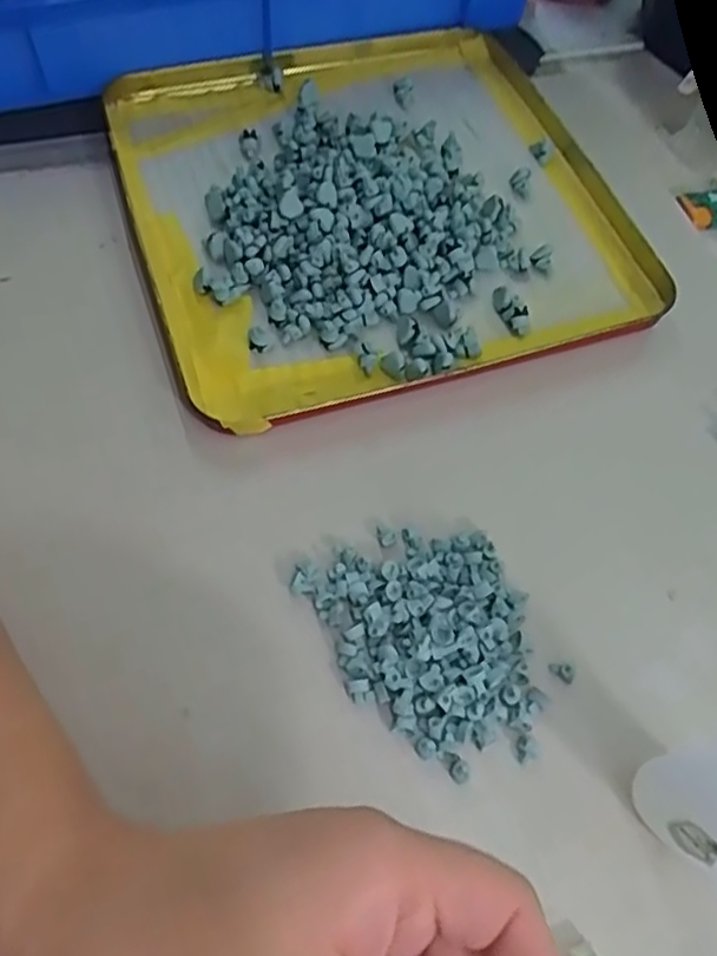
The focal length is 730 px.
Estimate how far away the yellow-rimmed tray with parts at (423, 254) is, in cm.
37.4
